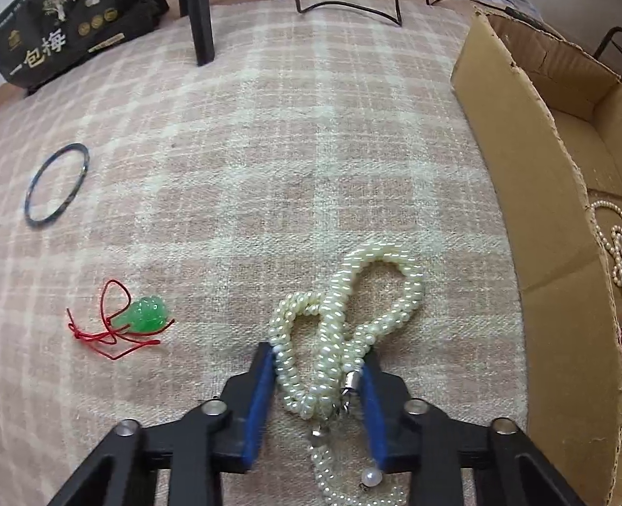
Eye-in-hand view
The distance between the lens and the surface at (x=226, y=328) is 11.9 centimeters.
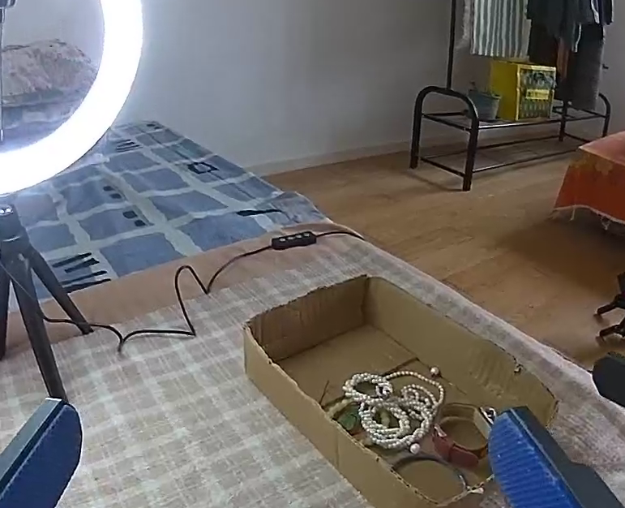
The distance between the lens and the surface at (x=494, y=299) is 123.4 centimeters.
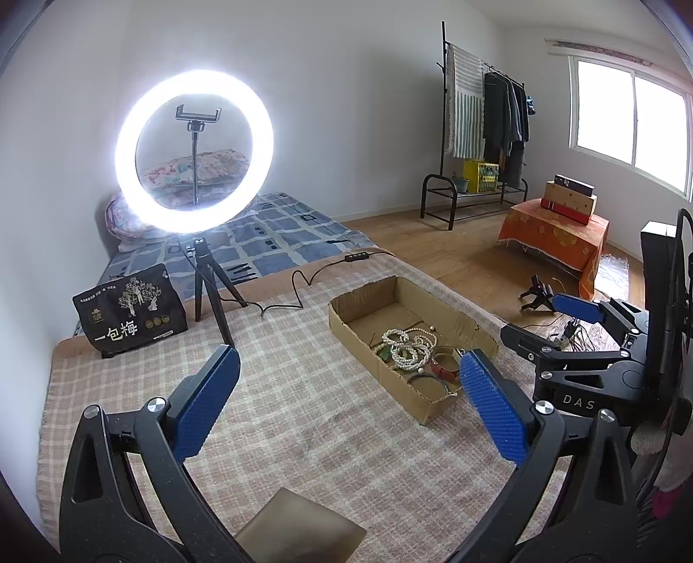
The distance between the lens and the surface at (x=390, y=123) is 182.4 centimeters.
